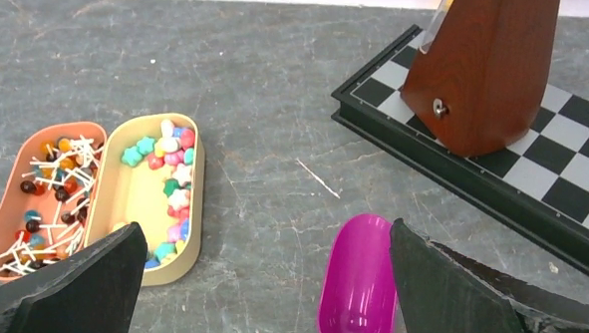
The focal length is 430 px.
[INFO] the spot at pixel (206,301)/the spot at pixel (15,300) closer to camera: the spot at pixel (15,300)
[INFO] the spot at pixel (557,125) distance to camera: 44 cm
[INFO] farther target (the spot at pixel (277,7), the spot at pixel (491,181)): the spot at pixel (277,7)
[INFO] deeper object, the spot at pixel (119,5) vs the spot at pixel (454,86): the spot at pixel (119,5)
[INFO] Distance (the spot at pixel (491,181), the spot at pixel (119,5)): 62 cm
